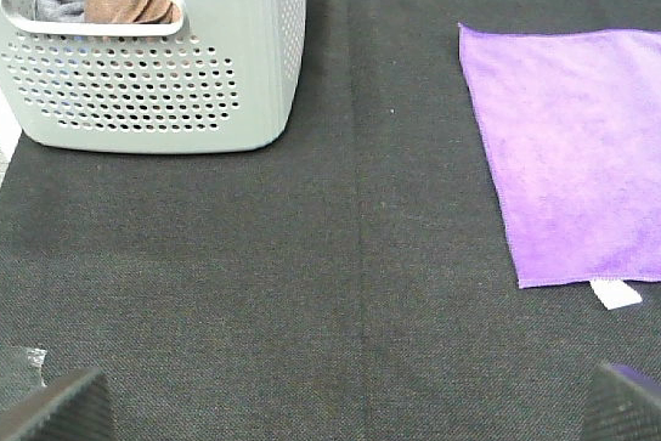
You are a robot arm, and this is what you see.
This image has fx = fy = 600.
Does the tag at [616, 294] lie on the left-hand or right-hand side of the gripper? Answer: Right
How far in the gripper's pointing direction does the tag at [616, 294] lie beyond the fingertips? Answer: 0.263 metres
